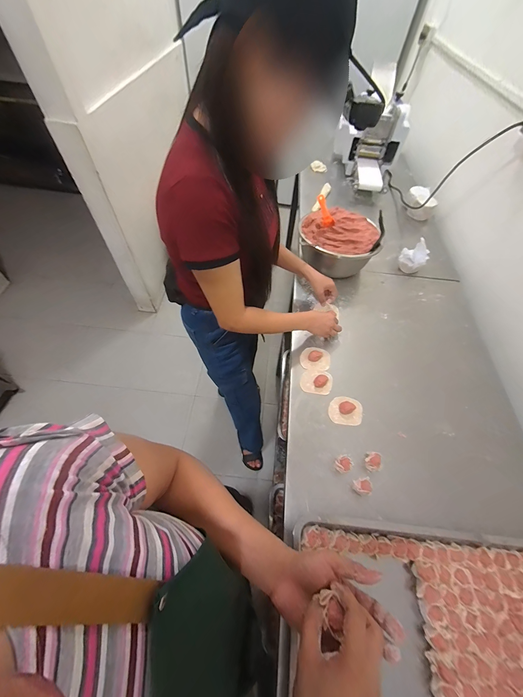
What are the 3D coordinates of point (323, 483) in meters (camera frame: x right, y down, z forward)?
(0.142, 0.306, 0.605)

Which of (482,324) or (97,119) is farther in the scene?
(97,119)

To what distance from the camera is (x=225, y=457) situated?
138.3 cm

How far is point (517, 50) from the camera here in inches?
58.14

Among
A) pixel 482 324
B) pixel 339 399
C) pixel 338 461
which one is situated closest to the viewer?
pixel 338 461

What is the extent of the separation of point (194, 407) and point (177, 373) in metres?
0.301

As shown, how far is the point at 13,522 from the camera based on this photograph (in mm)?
155

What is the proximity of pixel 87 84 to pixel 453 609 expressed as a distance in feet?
6.507

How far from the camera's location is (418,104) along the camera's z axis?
181.9 cm

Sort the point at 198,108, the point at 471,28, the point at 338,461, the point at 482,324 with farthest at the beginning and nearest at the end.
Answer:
the point at 471,28 > the point at 482,324 > the point at 338,461 > the point at 198,108

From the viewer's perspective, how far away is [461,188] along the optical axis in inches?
45.25

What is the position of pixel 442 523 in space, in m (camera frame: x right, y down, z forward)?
(0.371, 0.359, 0.545)

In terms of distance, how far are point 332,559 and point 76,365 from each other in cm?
207.1

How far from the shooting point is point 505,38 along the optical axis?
1490 millimetres

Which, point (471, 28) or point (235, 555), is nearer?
point (235, 555)

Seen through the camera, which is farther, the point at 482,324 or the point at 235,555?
the point at 482,324

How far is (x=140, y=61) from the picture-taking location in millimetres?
1445

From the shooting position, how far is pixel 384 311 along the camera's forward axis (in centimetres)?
92.0

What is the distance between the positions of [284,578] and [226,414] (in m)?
1.227

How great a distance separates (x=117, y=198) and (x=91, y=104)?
1.135ft

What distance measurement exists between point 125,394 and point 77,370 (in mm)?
535

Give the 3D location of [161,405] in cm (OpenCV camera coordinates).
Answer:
(-58.6, 33.7, 156.6)

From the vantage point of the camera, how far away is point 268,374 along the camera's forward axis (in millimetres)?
1705
